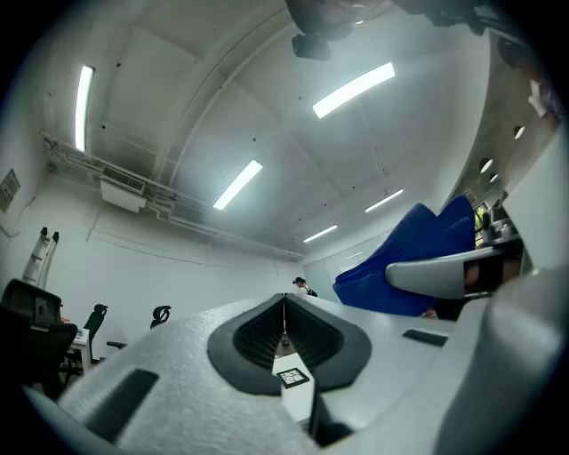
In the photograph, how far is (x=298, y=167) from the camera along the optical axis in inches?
120.58

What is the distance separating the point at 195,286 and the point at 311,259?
4320 mm

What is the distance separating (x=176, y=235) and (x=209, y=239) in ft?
2.786

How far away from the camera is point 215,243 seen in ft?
11.092

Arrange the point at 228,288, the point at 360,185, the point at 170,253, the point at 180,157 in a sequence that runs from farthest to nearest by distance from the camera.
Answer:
1. the point at 360,185
2. the point at 228,288
3. the point at 170,253
4. the point at 180,157

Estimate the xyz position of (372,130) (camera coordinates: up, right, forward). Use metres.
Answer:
(2.190, 1.935, 2.336)

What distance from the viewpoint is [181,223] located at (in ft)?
8.047

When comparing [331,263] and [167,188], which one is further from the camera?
[331,263]

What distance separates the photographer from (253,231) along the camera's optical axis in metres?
4.386

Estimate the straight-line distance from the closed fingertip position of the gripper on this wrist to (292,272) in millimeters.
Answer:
5485

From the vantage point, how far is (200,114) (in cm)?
150.7

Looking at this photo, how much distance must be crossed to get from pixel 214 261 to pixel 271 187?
2434mm

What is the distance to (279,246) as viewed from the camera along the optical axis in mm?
5092

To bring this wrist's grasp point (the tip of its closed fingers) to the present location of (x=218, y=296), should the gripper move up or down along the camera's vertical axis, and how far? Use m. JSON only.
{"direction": "down", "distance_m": 1.598}

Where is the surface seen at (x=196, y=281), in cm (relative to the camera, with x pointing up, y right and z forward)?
(-122.5, -202.9, 257.9)

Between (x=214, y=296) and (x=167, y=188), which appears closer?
(x=167, y=188)

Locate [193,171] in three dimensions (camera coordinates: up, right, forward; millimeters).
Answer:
(1196, -2026, 2447)

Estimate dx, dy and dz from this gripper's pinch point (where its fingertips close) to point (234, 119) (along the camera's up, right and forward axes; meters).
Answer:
(1.887, -0.905, 1.731)

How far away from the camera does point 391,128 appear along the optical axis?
2282mm

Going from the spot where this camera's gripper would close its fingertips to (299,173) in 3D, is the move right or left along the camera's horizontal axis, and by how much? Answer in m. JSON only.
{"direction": "right", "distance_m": 0.295}

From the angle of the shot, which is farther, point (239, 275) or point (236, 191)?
point (239, 275)

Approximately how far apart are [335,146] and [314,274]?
4546mm

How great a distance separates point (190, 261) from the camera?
2662 mm

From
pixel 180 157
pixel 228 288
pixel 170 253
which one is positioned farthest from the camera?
pixel 228 288

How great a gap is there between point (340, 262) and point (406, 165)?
13.577ft

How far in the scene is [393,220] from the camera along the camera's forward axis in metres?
3.938

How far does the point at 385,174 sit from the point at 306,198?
2.728m
